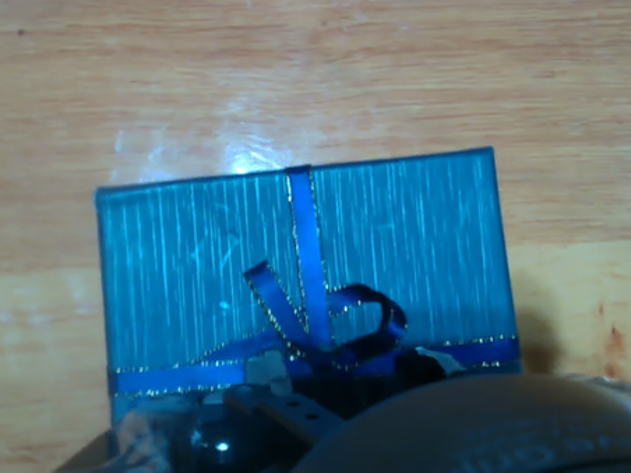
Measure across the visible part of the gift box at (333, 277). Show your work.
Actual size ≈ 14.6 cm
Endpoints: (104, 304), (505, 257)
Size in the image = √((505 − 104)² + (304 − 257)²) = 404 px
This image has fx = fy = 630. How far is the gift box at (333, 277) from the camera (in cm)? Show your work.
Distance from the camera = focal length × actual size ÷ size in the image = 630 × 14.6 ÷ 404 = 22.8 cm
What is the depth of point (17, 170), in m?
0.32
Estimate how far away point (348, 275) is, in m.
0.23
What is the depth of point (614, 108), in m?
0.31
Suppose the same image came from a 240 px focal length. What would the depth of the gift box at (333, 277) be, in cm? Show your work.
Distance from the camera = focal length × actual size ÷ size in the image = 240 × 14.6 ÷ 404 = 8.7 cm
